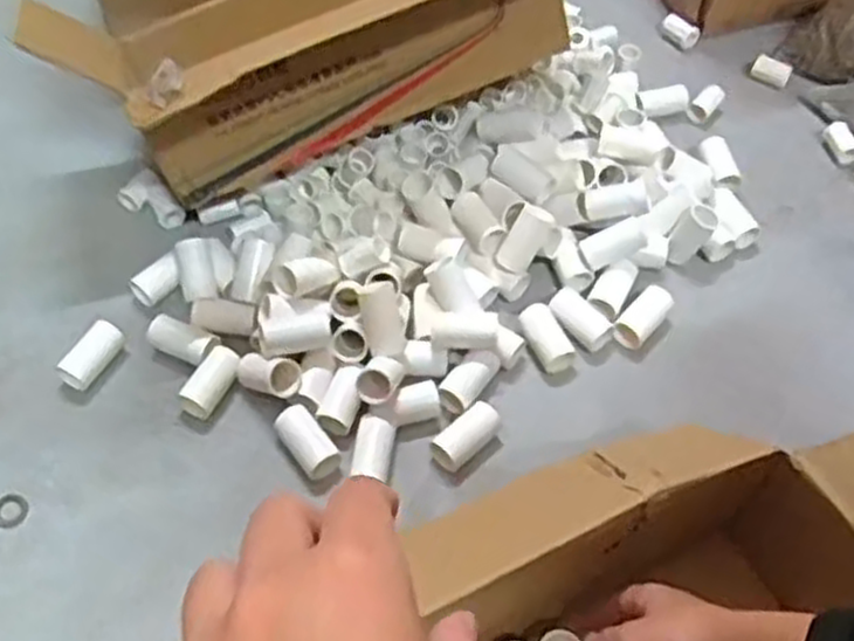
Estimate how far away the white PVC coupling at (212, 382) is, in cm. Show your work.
Edges: (232, 350), (187, 413)
Actual size ≈ 6.4 cm
Size in the image = √((232 − 187)² + (413 − 350)²) = 77 px
Focal length ≈ 890 px
Distance = focal length × actual size ÷ size in the image = 890 × 6.4 ÷ 77 = 74.0 cm
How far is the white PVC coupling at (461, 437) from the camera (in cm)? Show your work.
Edges: (436, 463), (497, 411)
Actual size ≈ 6.3 cm
Size in the image = √((497 − 436)² + (463 − 411)²) = 80 px
Distance = focal length × actual size ÷ size in the image = 890 × 6.3 ÷ 80 = 70.1 cm
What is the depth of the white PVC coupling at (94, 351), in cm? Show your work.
Edges: (116, 326), (65, 383)
Actual size ≈ 6.3 cm
Size in the image = √((116 − 65)² + (383 − 326)²) = 76 px
Distance = focal length × actual size ÷ size in the image = 890 × 6.3 ÷ 76 = 73.8 cm
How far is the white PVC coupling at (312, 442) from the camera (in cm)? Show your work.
Edges: (283, 410), (330, 475)
Actual size ≈ 6.2 cm
Size in the image = √((330 − 283)² + (475 − 410)²) = 80 px
Distance = focal length × actual size ÷ size in the image = 890 × 6.2 ÷ 80 = 69.0 cm
